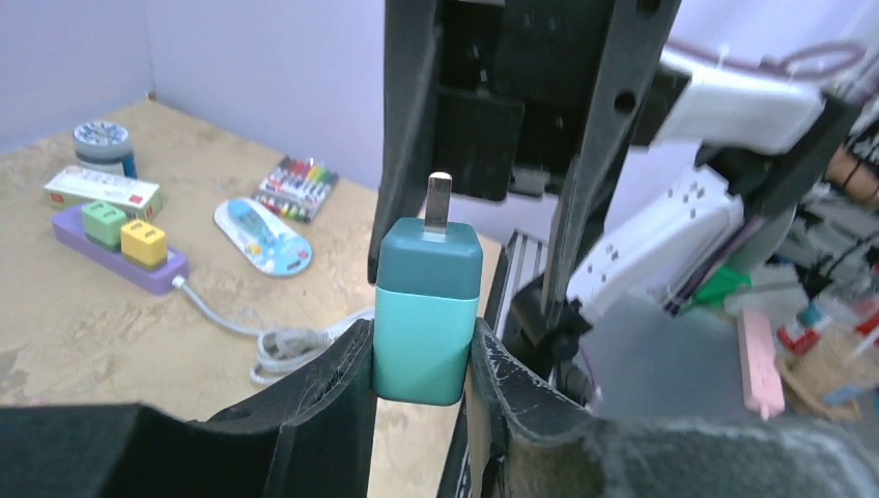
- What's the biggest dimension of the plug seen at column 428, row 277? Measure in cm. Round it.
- Approximately 6cm
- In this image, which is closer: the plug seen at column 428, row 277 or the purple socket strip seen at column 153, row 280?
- The plug
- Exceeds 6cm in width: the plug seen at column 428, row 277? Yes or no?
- No
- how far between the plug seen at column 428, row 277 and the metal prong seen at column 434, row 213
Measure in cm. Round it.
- Approximately 2cm
